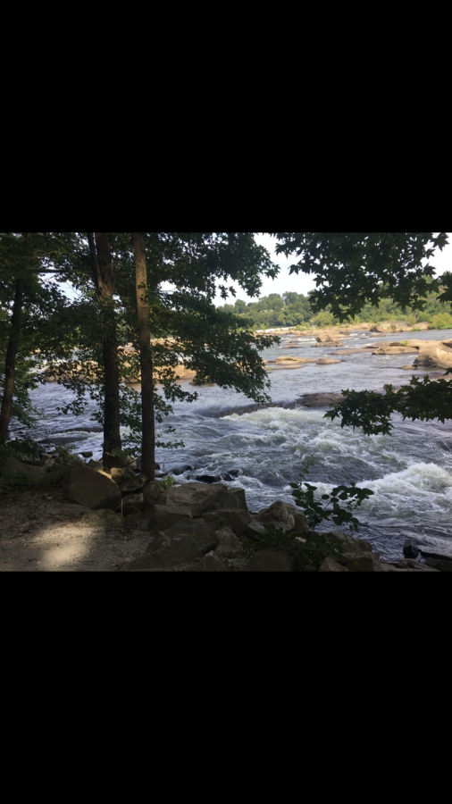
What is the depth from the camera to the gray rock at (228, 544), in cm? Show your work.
Opposite edges: (228, 527), (228, 557)
True size parallel to the image plane ~ 30.2 cm
Size in the image = 557 - 527 = 30 px
Focal length ~ 400 px
Depth = focal length * true size / size in the image = 400 * 30.2 / 30 = 402.7 cm
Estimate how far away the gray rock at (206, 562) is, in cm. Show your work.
Opposite edges: (190, 568), (226, 568)
True size parallel to the image plane ~ 28.6 cm
Size in the image = 226 - 190 = 36 px
Depth = focal length * true size / size in the image = 400 * 28.6 / 36 = 317.8 cm
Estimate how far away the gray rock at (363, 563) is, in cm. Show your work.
Opposite edges: (344, 564), (380, 563)
True size parallel to the image plane ~ 31.4 cm
Size in the image = sqrt((380 - 344)**2 + (564 - 563)**2) = 36 px
Depth = focal length * true size / size in the image = 400 * 31.4 / 36 = 348.9 cm
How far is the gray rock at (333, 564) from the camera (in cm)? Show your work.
Opposite edges: (318, 569), (348, 569)
True size parallel to the image plane ~ 22.0 cm
Size in the image = 348 - 318 = 30 px
Depth = focal length * true size / size in the image = 400 * 22.0 / 30 = 293.3 cm
